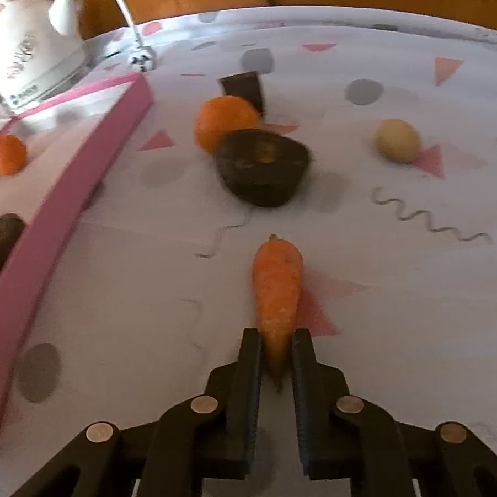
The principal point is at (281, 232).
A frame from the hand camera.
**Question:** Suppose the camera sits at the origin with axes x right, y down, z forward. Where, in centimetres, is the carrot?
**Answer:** (0.1, 1.3, 13.0)

